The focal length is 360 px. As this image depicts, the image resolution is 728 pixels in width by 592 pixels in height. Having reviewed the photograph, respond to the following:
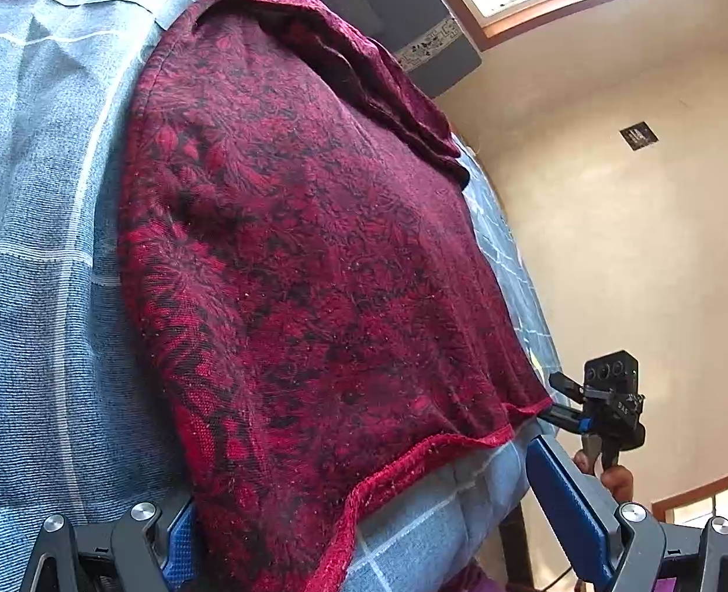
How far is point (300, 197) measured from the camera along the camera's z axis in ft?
0.56

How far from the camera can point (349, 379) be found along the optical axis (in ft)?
0.51

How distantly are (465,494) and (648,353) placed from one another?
1644 millimetres

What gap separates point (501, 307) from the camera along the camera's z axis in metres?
0.41

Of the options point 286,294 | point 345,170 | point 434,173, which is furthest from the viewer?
point 434,173

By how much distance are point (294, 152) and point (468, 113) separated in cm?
196.2

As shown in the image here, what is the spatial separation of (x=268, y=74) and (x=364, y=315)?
166 millimetres

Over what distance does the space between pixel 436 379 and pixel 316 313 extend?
0.302 ft

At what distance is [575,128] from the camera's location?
1702 millimetres

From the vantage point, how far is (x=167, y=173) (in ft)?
0.37

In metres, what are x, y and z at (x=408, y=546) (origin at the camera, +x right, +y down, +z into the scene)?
(0.021, 0.126, 0.148)

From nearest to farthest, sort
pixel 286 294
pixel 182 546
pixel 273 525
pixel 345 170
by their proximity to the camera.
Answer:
pixel 182 546 < pixel 273 525 < pixel 286 294 < pixel 345 170

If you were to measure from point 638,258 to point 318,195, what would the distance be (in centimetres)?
182.0

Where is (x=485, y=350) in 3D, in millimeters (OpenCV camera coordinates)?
(112, 49, 314)

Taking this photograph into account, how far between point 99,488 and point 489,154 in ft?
7.68

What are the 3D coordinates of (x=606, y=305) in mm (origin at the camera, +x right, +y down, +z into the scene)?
(1164, 16, 1451)

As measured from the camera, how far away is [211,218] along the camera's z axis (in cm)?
12.5

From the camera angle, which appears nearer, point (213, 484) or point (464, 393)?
point (213, 484)

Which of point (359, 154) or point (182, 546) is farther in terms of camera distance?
point (359, 154)

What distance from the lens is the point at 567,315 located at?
1.57 meters

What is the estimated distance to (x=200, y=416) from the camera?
0.283 feet

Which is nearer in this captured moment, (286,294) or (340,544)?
(340,544)

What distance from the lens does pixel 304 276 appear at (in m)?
0.15
